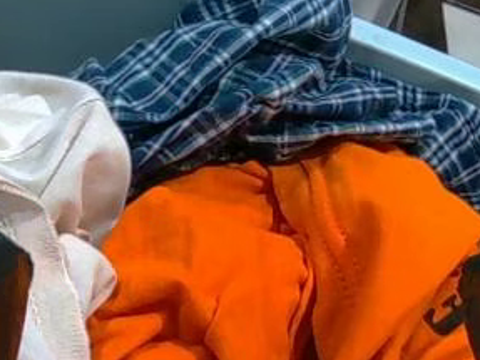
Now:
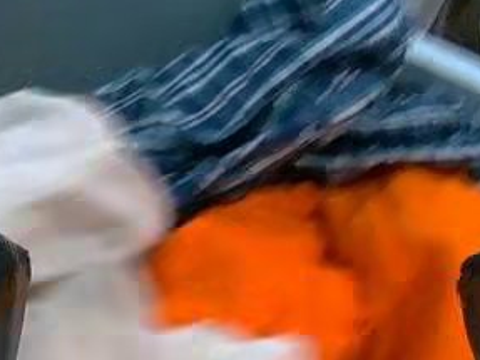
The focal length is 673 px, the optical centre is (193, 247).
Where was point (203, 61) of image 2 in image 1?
[154, 46]
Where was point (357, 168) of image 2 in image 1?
[300, 142]
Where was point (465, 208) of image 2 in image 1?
[404, 178]
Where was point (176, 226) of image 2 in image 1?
[129, 200]
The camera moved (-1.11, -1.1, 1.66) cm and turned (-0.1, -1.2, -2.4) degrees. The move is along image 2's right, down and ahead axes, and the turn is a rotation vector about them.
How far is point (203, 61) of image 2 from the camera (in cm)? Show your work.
In image 1: (154, 46)
Lens distortion: small
With the camera's turn undone = (154, 46) rotated by (0.1, 1.2, 2.4) degrees = (177, 44)
Shift in x = 177 - 203 = -26 px
Pixels from centre = 177 - 193 = -16 px
Depth = (focal length * move right - pixels from centre * move ahead) / shift = (673 * (-1.11) - (-16) * 1.66) / (-26) = (-747.03 - (-26.56)) / (-26) = -720.47 / (-26) = 27.7 cm
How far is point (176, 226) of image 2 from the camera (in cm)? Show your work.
In image 1: (129, 200)
Lens distortion: small
With the camera's turn undone = (129, 200) rotated by (0.1, 1.2, 2.4) degrees = (145, 197)
Shift in x = 145 - 176 = -31 px
Pixels from centre = 145 - 193 = -48 px
Depth = (focal length * move right - pixels from centre * move ahead) / shift = (673 * (-1.11) - (-48) * 1.66) / (-31) = (-747.03 - (-79.68)) / (-31) = -667.35 / (-31) = 21.5 cm
